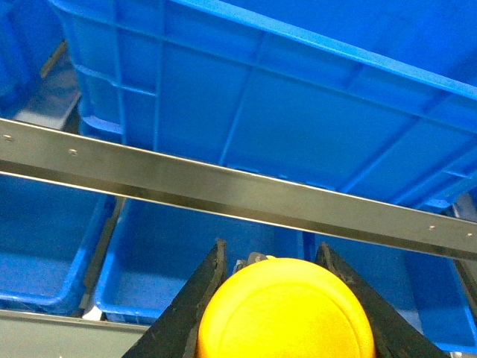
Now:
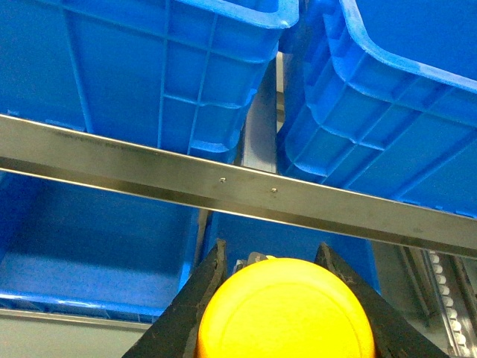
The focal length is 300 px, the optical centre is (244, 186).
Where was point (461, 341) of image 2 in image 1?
out of view
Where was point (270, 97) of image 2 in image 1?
hidden
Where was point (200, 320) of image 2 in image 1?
on the gripper
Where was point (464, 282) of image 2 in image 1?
out of view
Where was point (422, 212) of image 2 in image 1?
out of view
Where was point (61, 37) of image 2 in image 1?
[372, 129]
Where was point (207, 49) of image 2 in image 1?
out of view
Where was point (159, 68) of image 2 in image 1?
[436, 150]
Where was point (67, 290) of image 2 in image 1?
hidden
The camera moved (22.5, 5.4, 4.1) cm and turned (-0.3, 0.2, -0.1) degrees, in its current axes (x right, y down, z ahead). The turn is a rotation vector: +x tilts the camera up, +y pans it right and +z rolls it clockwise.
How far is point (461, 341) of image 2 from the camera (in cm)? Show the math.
Match in image 1: out of view, so can't triangulate
Depth ≈ 81.6 cm
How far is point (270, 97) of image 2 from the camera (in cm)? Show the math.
Match in image 1: hidden, so can't triangulate
Depth ≈ 38.0 cm
